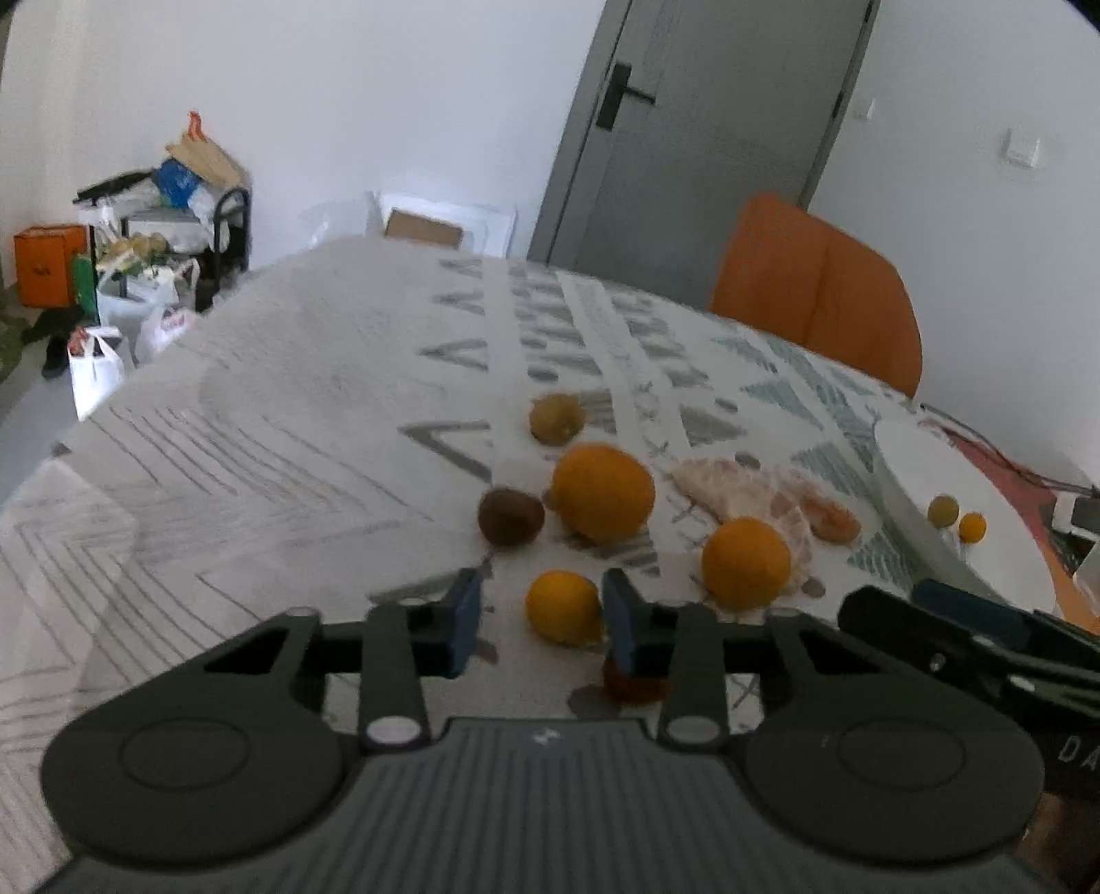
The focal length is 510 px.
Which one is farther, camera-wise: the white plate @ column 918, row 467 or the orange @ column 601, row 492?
The white plate

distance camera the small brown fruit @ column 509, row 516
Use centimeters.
19 cm

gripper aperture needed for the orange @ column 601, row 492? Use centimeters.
4 cm

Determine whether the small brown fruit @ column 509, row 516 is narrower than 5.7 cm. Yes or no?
Yes

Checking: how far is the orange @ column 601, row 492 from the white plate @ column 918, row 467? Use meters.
0.32 m

